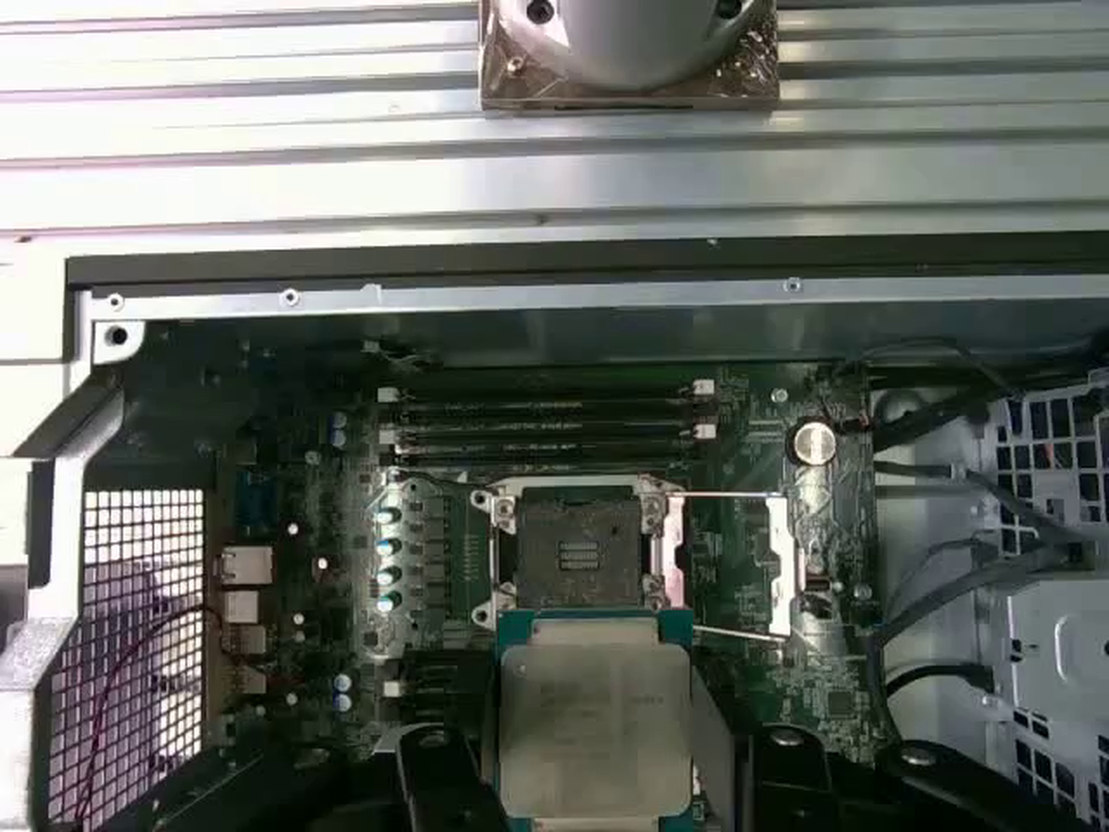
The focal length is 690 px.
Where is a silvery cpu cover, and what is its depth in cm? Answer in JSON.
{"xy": [551, 52], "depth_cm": 35.0}
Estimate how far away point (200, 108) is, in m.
0.373
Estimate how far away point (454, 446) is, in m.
0.334
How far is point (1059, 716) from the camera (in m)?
0.241
